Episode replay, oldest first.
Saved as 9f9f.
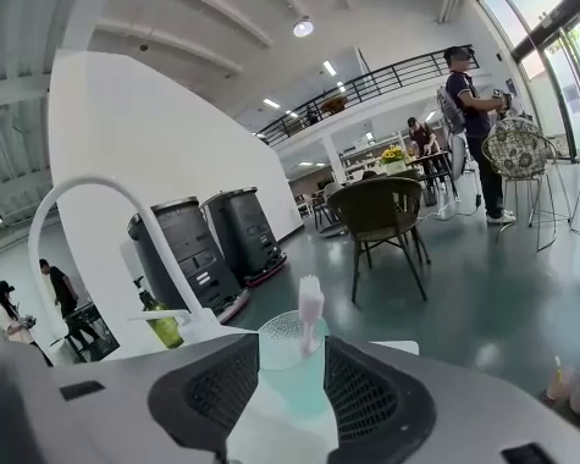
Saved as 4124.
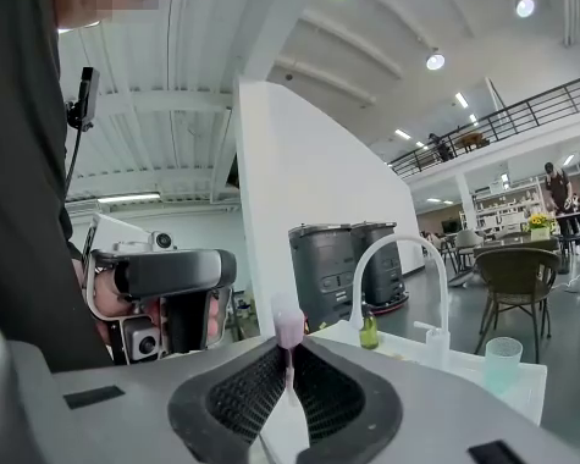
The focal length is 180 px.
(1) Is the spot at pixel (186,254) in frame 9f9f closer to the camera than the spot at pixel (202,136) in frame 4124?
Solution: yes
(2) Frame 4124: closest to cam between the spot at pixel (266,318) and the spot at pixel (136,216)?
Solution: spot at pixel (266,318)
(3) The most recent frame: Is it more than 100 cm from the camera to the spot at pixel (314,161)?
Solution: yes
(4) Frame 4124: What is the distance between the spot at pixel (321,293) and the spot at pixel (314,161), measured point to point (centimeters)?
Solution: 184.1
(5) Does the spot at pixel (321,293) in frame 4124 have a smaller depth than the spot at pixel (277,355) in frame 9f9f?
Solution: no
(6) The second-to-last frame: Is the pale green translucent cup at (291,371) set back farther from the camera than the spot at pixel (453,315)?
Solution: no
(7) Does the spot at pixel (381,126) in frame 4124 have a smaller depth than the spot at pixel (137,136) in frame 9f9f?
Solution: no
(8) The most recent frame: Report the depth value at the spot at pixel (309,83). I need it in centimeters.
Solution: 482.3
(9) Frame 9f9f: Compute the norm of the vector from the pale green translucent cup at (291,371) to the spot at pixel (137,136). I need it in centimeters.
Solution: 250.0
